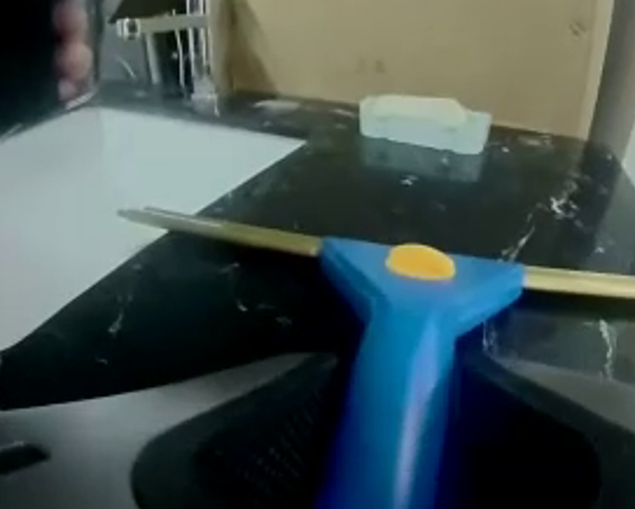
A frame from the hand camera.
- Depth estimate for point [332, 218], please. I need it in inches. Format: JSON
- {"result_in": 8.4}
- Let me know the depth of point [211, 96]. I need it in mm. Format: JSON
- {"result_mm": 453}
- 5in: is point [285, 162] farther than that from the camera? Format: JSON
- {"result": true}
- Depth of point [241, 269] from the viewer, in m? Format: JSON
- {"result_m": 0.166}
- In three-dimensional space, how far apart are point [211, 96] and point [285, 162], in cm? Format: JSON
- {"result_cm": 24.8}
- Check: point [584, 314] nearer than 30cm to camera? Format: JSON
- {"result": true}
